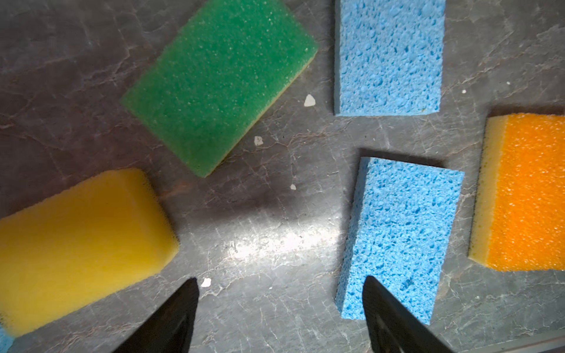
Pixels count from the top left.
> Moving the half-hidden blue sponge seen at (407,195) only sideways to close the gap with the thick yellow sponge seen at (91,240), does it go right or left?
left
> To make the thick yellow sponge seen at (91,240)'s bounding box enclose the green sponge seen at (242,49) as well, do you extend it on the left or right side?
right
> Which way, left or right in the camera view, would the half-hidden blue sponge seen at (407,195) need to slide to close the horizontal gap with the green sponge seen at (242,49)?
left
